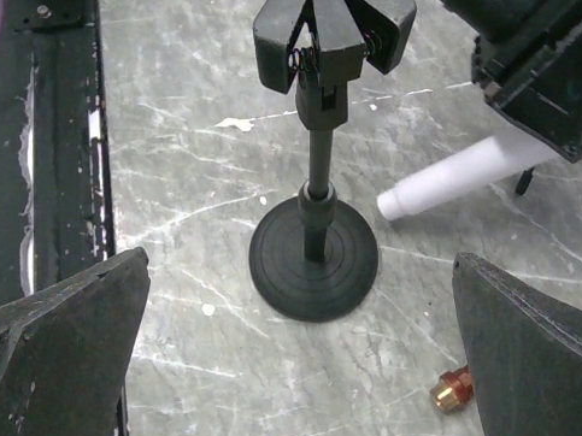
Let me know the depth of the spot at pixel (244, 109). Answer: about 50.7 centimeters
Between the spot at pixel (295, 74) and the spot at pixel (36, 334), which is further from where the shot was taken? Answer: the spot at pixel (295, 74)
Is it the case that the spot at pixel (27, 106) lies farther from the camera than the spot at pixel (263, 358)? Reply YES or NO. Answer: YES
